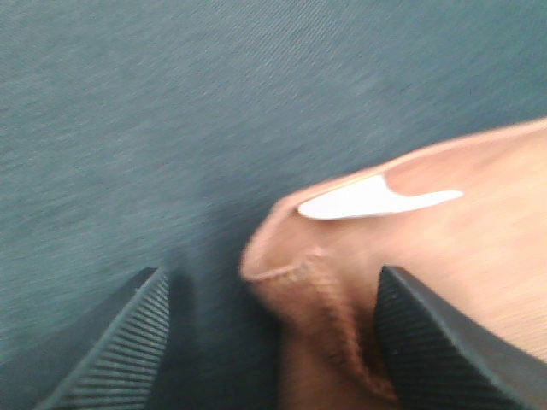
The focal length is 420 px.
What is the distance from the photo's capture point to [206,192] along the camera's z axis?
15.7 cm

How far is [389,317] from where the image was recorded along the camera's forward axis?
0.358 ft

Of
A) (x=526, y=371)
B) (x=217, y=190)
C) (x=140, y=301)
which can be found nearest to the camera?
(x=526, y=371)

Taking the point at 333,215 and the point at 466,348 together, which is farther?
the point at 333,215

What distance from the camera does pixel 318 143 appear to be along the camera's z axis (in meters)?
0.165

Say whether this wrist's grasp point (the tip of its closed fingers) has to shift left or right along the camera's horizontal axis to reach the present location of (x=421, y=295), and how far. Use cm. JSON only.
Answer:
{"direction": "right", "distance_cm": 3.5}

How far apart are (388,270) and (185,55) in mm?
135

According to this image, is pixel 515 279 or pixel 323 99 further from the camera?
pixel 323 99

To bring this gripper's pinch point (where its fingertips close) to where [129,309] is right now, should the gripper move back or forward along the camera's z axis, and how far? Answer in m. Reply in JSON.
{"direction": "back", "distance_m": 0.030}

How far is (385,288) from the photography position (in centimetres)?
11.2

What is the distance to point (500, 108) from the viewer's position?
16.8 centimetres

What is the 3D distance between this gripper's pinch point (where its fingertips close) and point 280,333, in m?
0.017

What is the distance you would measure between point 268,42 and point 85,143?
9.2 cm

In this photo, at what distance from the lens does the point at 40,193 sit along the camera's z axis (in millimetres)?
162

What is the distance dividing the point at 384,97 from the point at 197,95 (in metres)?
0.078

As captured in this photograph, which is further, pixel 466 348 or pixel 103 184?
pixel 103 184

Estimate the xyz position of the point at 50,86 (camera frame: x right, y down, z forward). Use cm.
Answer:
(-9.7, -4.4, 18.8)

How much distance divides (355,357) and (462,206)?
0.063m

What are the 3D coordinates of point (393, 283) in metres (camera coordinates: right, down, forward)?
(0.031, 0.025, 0.107)

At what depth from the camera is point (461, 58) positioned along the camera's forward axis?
0.182 meters

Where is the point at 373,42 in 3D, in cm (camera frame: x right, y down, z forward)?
(4.6, -6.5, 19.1)

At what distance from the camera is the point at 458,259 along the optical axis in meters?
0.135

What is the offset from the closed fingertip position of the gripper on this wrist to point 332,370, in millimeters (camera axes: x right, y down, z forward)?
(18, 21, 2)

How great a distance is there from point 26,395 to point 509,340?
123 millimetres

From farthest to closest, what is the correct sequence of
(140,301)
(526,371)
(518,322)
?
(518,322) → (140,301) → (526,371)

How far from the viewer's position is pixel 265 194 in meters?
0.155
